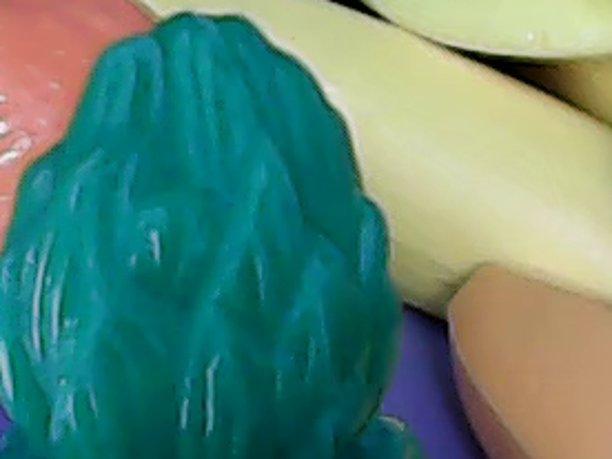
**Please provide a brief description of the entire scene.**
The photograph is a close view of several smooth or glossy objects that resemble toy food. A teal object with a ridged, leaf-like surface fills much of the left side, with a reddish object behind it and pale yellow, greenish and light brown objects to the right. Part of a purple surface is visible beneath them.

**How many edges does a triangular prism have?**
Nine edges

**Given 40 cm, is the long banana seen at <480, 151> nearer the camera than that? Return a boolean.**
True

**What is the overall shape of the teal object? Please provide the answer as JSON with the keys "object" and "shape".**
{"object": "teal object", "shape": "domed, tapering towards the top"}

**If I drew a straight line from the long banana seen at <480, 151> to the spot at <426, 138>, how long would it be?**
About 0.7 cm.

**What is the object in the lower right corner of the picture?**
A smooth, light brown, rounded object

